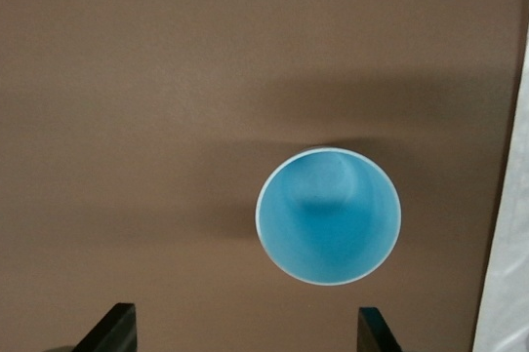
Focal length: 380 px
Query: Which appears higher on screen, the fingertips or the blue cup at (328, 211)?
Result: The blue cup at (328, 211)
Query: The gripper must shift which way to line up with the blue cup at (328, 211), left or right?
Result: Right
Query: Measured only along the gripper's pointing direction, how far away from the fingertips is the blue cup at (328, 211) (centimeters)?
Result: 12 cm
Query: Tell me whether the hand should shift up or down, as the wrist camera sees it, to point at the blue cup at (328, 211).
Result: Up
